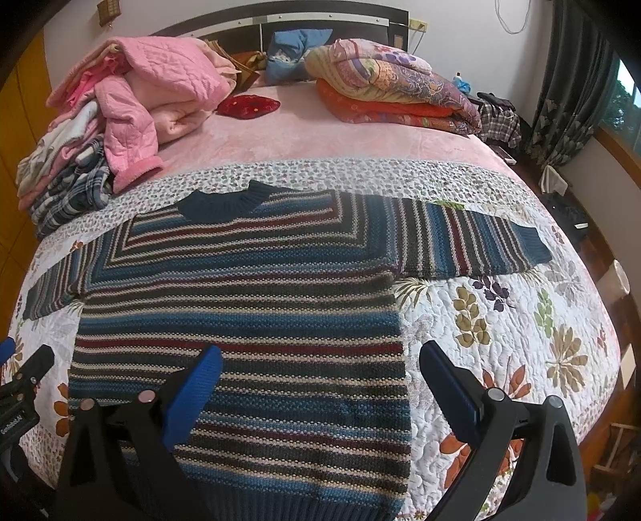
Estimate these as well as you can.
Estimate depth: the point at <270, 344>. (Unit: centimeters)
Approx. 28.3 cm.
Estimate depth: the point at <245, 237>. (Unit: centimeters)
Approx. 37.5 cm.
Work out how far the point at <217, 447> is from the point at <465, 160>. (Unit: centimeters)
Approx. 82.6 cm.
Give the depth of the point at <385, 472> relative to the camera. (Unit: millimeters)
Approx. 187 mm.
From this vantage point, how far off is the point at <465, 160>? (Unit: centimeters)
Approx. 56.7 cm.
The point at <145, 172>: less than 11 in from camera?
No.
